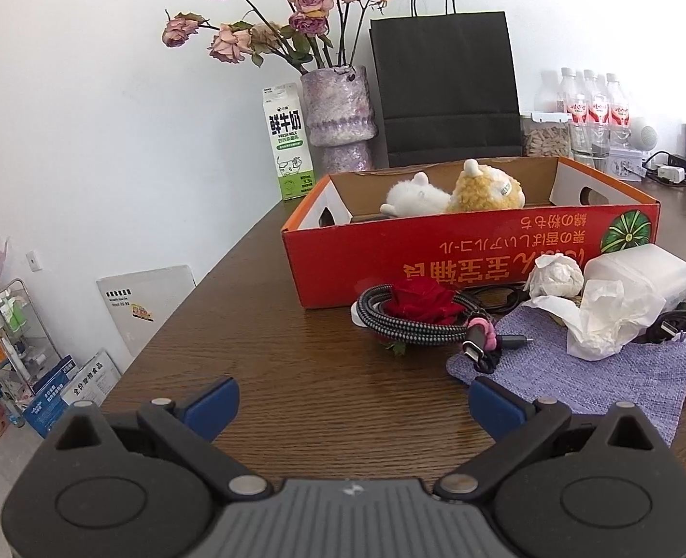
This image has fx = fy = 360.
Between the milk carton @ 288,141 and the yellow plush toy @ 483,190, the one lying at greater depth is the milk carton.
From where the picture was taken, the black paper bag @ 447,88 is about 57.2 centimetres away.
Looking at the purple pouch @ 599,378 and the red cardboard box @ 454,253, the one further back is the red cardboard box.
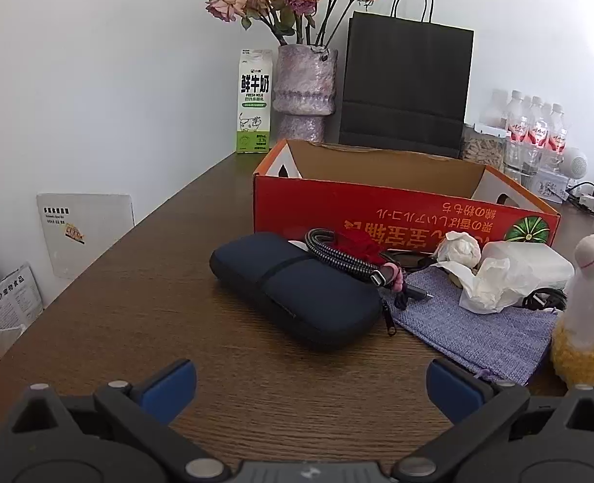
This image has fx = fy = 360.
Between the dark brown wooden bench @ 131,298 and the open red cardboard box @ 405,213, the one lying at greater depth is the open red cardboard box.
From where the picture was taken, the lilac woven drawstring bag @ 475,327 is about 25.5 centimetres away.
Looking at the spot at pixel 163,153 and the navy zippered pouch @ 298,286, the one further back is the spot at pixel 163,153.
